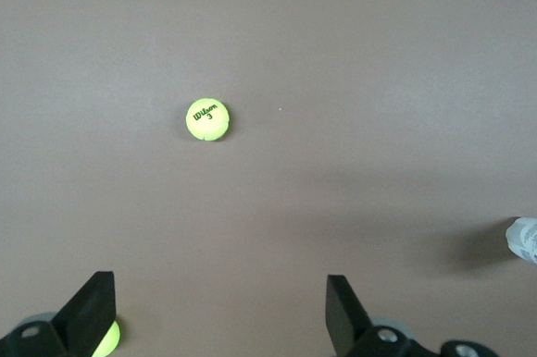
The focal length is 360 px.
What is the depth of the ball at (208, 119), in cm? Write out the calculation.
True size ≈ 6.7 cm
Opposite edges: (186, 119), (229, 119)
Size in pixels = 229 − 186 = 43 px
Depth = focal length × true size / size in pixels = 360 × 6.7 / 43 = 56.1 cm
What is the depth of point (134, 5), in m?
0.602
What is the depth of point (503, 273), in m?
0.642
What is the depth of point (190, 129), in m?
0.575
